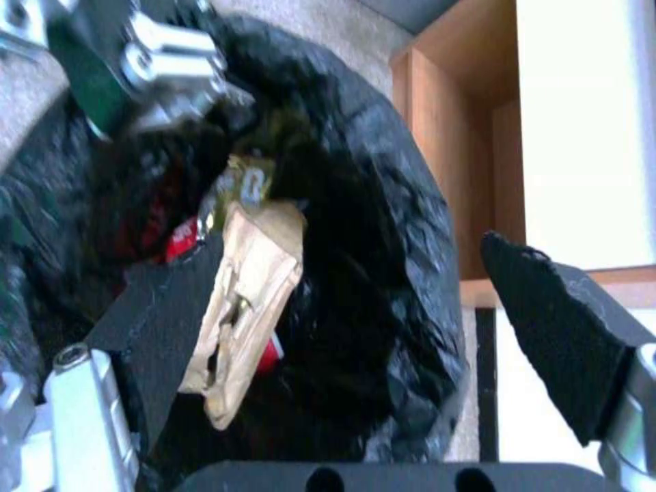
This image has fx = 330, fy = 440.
Q1. Could you estimate how much farther point (498, 133) is from the camera than point (575, 359) in mm? Number only.
A1. 756

Q2. Which has the larger distance to the camera, point (609, 198) or point (454, 32)?
A2. point (454, 32)

Q3. What is the Euclidean distance between point (498, 133) and point (609, 198) in mm? Number only.
A3. 507

Q4. Which one is farther, camera-wise: point (542, 303) or point (78, 25)?
A4. point (78, 25)

